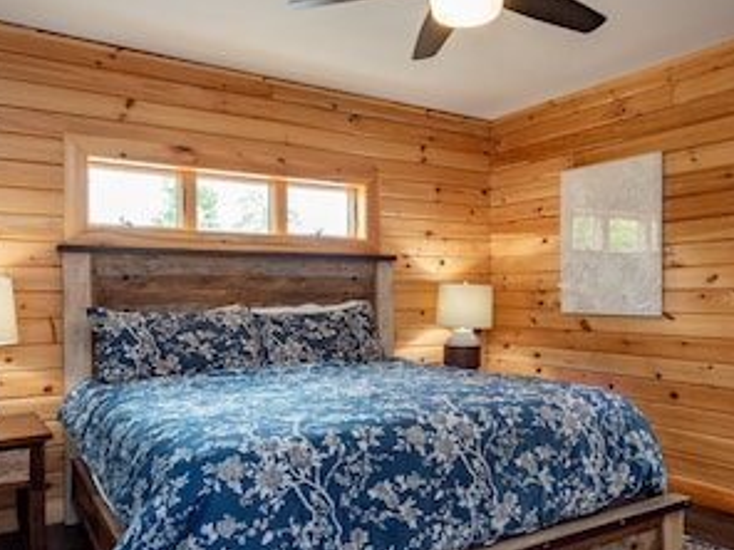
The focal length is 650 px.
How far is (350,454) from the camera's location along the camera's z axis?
1.85 metres

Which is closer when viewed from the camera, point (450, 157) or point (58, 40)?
point (58, 40)

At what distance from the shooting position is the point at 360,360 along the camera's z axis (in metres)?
3.75

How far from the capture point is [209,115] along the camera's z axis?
154 inches

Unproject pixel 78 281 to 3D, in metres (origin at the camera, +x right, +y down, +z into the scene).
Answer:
(-1.49, 0.04, 3.43)

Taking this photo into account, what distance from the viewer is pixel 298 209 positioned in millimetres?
4261

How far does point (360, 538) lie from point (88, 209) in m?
2.53

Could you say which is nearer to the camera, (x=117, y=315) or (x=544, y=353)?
(x=117, y=315)

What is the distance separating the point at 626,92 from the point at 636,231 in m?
0.87

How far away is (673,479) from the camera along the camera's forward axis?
12.2 ft

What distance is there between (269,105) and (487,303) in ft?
6.40

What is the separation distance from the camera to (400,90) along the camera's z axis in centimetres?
438

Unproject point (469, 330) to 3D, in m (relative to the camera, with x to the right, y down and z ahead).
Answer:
(0.74, 0.41, 4.64)

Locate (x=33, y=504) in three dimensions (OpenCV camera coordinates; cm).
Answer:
(-141, 98, 278)

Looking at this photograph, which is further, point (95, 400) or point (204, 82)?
point (204, 82)

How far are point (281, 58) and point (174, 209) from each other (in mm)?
1060

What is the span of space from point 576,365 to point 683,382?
0.76 m

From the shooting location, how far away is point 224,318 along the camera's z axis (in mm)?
3498

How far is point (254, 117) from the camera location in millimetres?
4046

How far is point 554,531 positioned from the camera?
2196 millimetres

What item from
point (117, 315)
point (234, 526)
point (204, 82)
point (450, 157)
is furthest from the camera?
point (450, 157)

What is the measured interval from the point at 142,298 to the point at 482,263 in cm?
257

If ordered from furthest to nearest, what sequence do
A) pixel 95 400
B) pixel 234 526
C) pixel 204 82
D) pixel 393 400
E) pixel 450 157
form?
pixel 450 157, pixel 204 82, pixel 95 400, pixel 393 400, pixel 234 526
